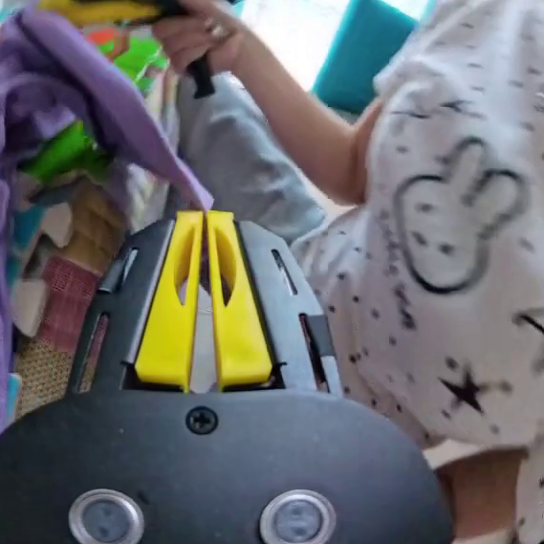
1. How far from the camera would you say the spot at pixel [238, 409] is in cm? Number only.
5.6
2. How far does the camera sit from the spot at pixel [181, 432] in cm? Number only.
5.0
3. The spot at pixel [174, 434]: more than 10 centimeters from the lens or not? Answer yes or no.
No.
